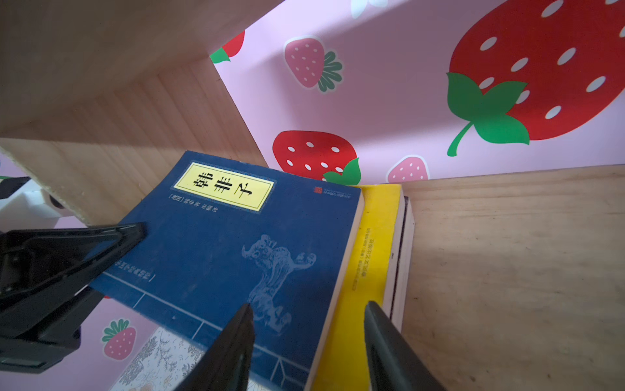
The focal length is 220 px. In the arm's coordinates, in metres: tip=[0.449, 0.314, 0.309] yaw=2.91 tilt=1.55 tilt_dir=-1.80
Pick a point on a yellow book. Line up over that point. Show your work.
Yellow book: pixel (369, 281)
Going straight down, the gripper lands at: (333, 358)
Error right in the picture ≈ 0.028 m
Error up in the picture ≈ 0.031 m
Picture right, in the arm's axes = (cos(yaw), sin(yaw)) = (cos(2.91), sin(2.91)) = (-0.973, 0.230)
Picture up, in the arm's axes = (-sin(yaw), cos(yaw)) = (-0.230, -0.973)
Move = error right × picture right + error up × picture up = 0.028 × (-0.973, 0.230) + 0.031 × (-0.230, -0.973) = (-0.034, -0.024) m
Target = tip + move = (0.449, 0.314) + (-0.034, -0.024) = (0.415, 0.290) m
Length of the move = √((-0.034)² + (-0.024)²) = 0.042 m
Lined up before moving (within 0.02 m)? 0.042 ≥ 0.02, so no
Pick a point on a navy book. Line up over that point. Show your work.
Navy book: pixel (250, 237)
Going straight down, the gripper lands at: (333, 358)
Error right in the picture ≈ -0.044 m
Error up in the picture ≈ 0.070 m
Picture right, in the arm's axes = (cos(yaw), sin(yaw)) = (cos(2.91), sin(2.91)) = (-0.973, 0.230)
Picture up, in the arm's axes = (-sin(yaw), cos(yaw)) = (-0.230, -0.973)
Move = error right × picture right + error up × picture up = -0.044 × (-0.973, 0.230) + 0.070 × (-0.230, -0.973) = (0.027, -0.078) m
Target = tip + move = (0.449, 0.314) + (0.027, -0.078) = (0.476, 0.236) m
Length of the move = √(0.027² + (-0.078)²) = 0.083 m
Lined up before moving (within 0.02 m)? 0.083 ≥ 0.02, so no
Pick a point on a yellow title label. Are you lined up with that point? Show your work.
Yellow title label: pixel (237, 189)
Going straight down, the gripper lands at: (333, 358)
Error right in the picture ≈ -0.056 m
Error up in the picture ≈ 0.111 m
Picture right, in the arm's axes = (cos(yaw), sin(yaw)) = (cos(2.91), sin(2.91)) = (-0.973, 0.230)
Picture up, in the arm's axes = (-sin(yaw), cos(yaw)) = (-0.230, -0.973)
Move = error right × picture right + error up × picture up = -0.056 × (-0.973, 0.230) + 0.111 × (-0.230, -0.973) = (0.029, -0.121) m
Target = tip + move = (0.449, 0.314) + (0.029, -0.121) = (0.478, 0.193) m
Length of the move = √(0.029² + (-0.121)²) = 0.124 m
Lined up (within 0.02 m)? 0.124 ≥ 0.02, so no
